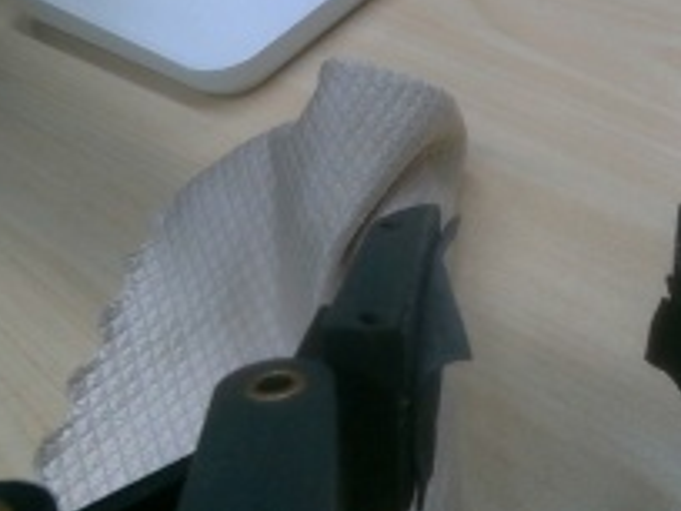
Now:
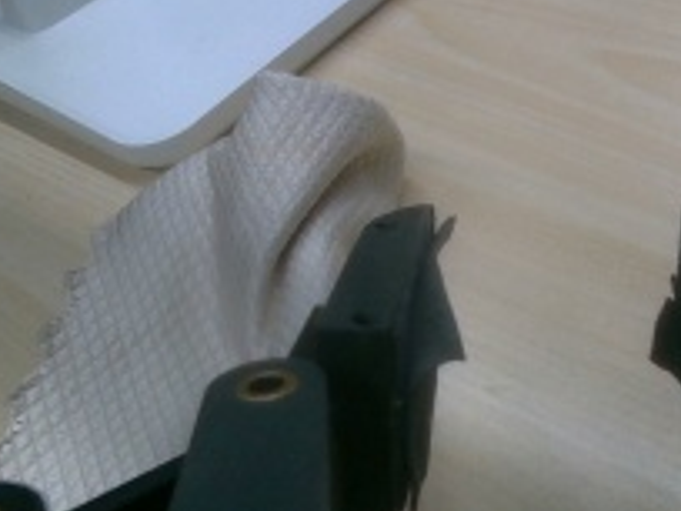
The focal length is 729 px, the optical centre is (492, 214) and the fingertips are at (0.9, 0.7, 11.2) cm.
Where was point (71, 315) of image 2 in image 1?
[130, 299]
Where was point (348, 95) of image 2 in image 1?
[419, 84]
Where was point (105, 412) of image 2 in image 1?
[163, 399]
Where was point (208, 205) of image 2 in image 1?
[270, 191]
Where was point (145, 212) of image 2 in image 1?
[205, 195]
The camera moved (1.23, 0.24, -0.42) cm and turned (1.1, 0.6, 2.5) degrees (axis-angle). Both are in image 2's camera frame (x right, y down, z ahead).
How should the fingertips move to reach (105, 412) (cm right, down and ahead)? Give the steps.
Same point in image 1: (163, 399)
Lens distortion: small
Without the rotation = (163, 399) rotated by (-1.1, -0.6, -2.5) degrees = (161, 429)
Disparity in x = 161 − 105 = 56 px
Pixels from centre = 161 − 492 = -331 px
Depth = (focal length × move right − pixels from centre × move ahead) ÷ disparity = (729 × 1.23 − (-331) × (-0.42)) ÷ 56 = (896.67 − 139.02) ÷ 56 = 757.65 ÷ 56 = 13.5 cm
Right of the camera = (x − centre x) × depth ÷ focal length = (105 − 492) × 13.5 ÷ 729 = -7.2 cm
Down from the camera = (y − centre y) × depth ÷ focal length = (412 − 214) × 13.5 ÷ 729 = 3.7 cm
Offset = (right, down, depth) − fingertips = (-7.2, 3.7, 13.5) − (0.9, 0.7, 11.2) = (-8.1, 3.0, 2.3) cm
Between the fingers? no
